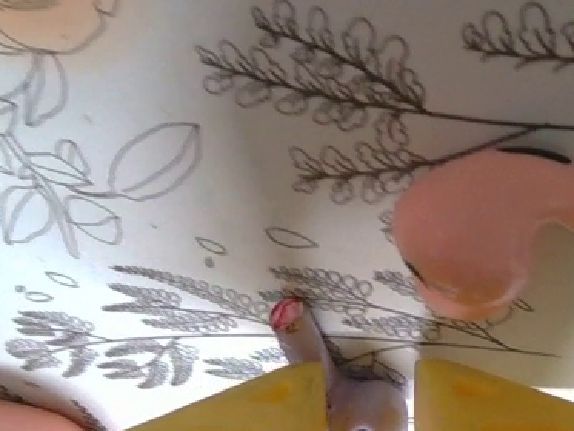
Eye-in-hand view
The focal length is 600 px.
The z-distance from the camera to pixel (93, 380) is 0.136 metres.
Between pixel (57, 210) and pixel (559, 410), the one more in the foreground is pixel (559, 410).
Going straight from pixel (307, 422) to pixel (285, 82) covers 0.041 metres.
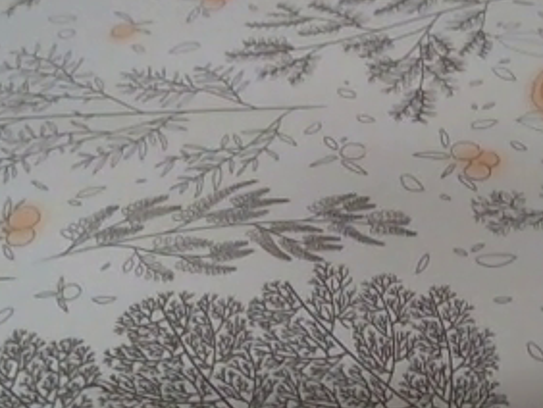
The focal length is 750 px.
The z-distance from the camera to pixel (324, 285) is 0.216 metres.
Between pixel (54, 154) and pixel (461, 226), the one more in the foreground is pixel (461, 226).
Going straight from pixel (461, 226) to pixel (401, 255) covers 0.021 metres.
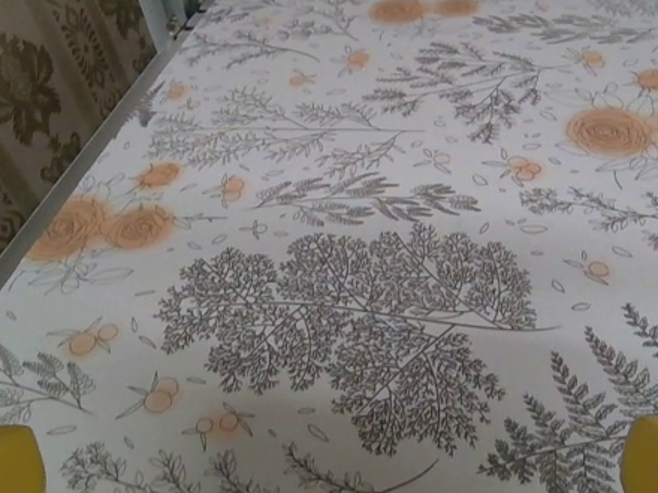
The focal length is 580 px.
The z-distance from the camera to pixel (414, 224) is 0.270 metres.
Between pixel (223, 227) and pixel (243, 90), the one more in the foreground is pixel (223, 227).
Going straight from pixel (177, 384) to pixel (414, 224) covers 0.125 metres.
